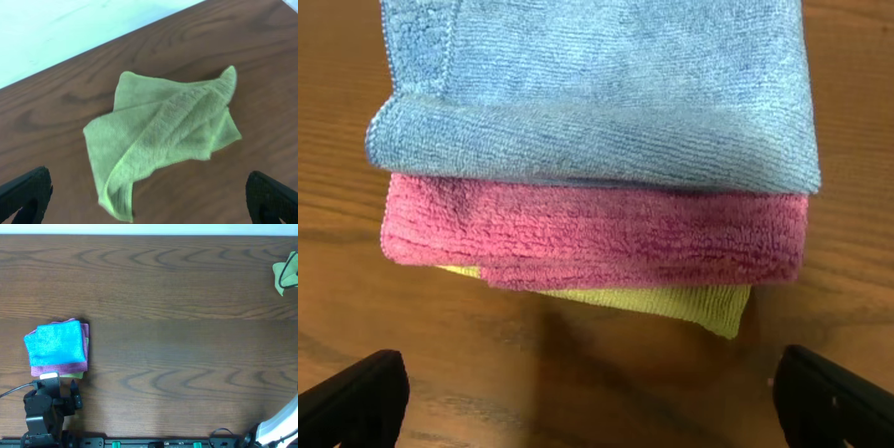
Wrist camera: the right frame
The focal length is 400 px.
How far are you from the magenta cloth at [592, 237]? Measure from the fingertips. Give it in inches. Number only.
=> 2.2
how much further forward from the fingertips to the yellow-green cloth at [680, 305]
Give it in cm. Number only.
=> 6.4
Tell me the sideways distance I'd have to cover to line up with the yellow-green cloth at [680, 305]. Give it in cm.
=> right by 4.1
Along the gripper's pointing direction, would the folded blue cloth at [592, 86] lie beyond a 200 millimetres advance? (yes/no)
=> No.
